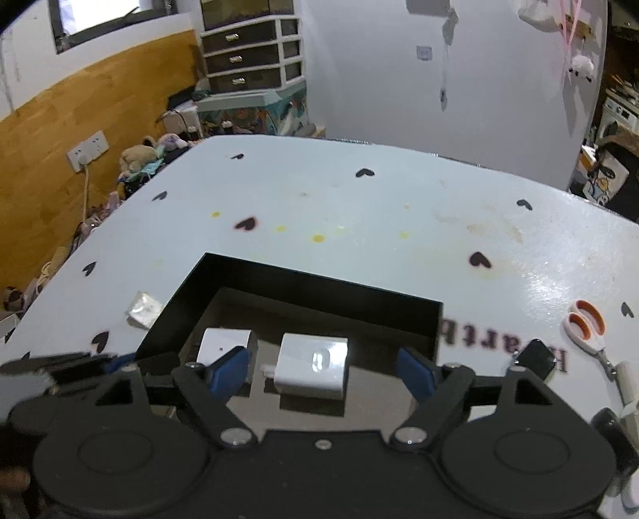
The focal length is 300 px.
Could you estimate how far the spot at [447, 202] is from the camera in centimetres?

38.2 cm

Need depth of the white square charger at [312, 369] from the camera. [centimetres]

20.9 cm

Please tell me the depth of the black smartwatch at [534, 359] as seen from the camera. [centimetres]

20.9 cm

Need depth of the shallow black rectangular box at [320, 290] from the camera. [centimetres]

22.6 cm

Figure out the depth difference between the spot at [210, 296] and the closer spot at [156, 365]
[centimetres]

6.7 cm

What is the depth value of the spot at [276, 69] in centimetres?

83.8 cm

Please tell me the depth of the spot at [221, 290] as seen from the camera. [centimetres]

26.8 cm

Depth to the spot at [342, 27], please. [centimetres]

81.4 cm

